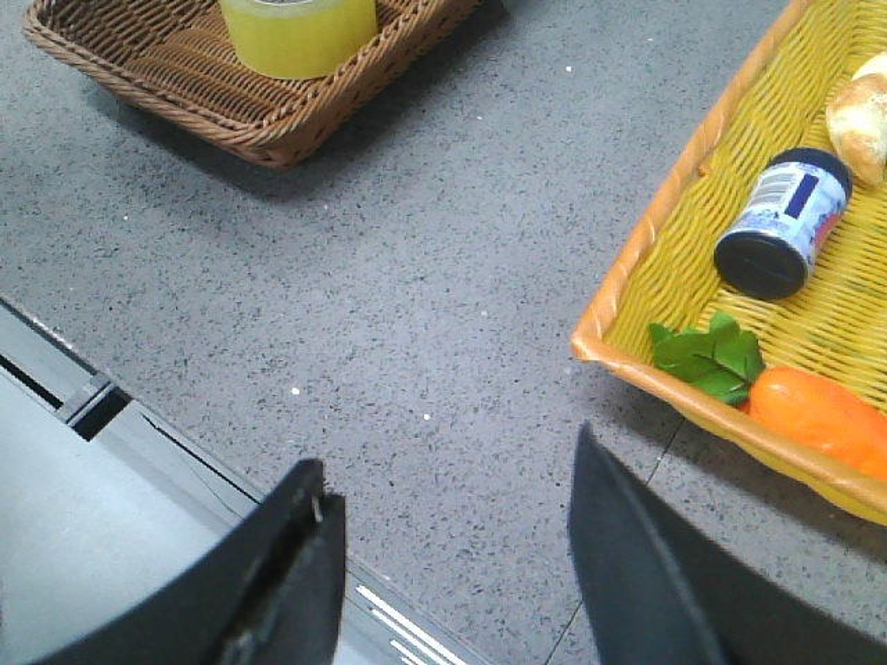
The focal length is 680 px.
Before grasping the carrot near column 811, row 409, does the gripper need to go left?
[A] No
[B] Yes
[A] No
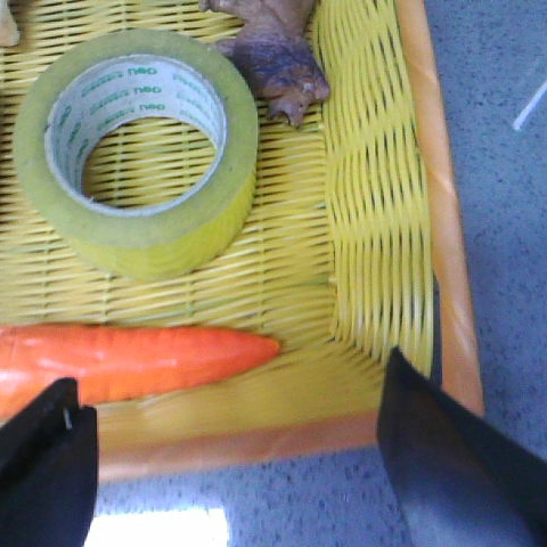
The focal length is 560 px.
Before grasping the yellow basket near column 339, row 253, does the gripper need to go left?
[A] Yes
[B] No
[B] No
